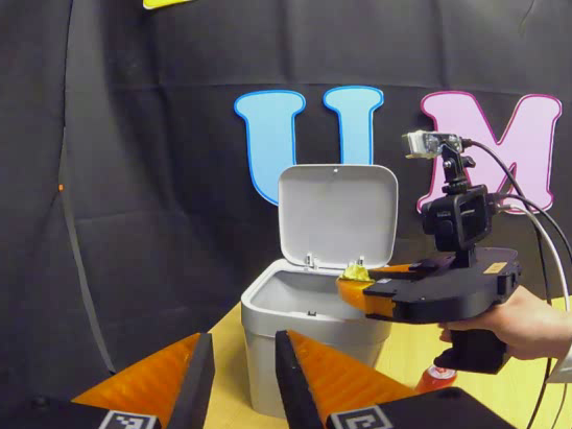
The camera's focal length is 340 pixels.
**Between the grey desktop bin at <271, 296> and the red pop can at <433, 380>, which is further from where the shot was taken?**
grey desktop bin

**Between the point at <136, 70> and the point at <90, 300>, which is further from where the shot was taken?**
point at <90, 300>

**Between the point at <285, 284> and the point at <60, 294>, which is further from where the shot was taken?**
point at <60, 294>

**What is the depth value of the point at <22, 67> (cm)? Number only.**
53.3

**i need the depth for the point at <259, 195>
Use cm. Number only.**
80.9

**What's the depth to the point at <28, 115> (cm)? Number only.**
58.5

